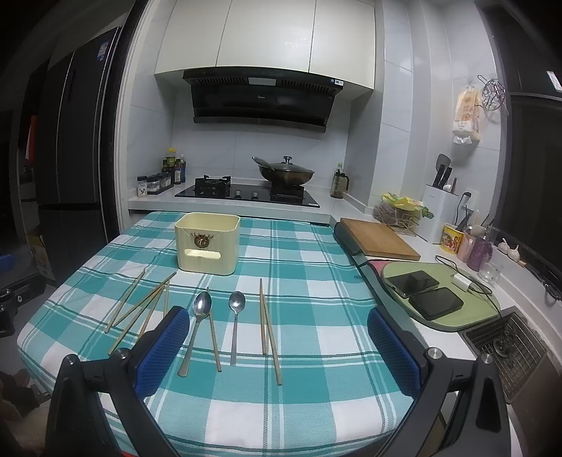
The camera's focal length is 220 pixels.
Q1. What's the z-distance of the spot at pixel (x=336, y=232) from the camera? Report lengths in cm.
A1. Estimated at 84.4 cm.

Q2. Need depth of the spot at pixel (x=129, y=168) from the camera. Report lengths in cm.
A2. The depth is 87.2 cm.

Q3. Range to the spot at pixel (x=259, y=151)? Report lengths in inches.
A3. Depth: 54.8 in.

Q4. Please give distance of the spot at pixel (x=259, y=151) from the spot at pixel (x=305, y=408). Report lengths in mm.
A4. Roughly 1451 mm in a straight line.

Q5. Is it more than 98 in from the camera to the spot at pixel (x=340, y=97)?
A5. no

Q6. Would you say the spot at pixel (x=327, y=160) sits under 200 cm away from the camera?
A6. yes

